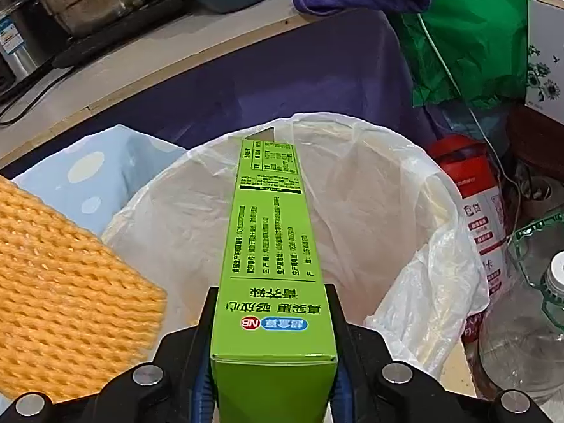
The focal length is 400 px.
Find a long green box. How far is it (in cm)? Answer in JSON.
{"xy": [271, 345], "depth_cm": 8.3}
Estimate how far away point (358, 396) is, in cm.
7.3
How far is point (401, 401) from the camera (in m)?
0.07
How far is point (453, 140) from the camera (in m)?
0.71
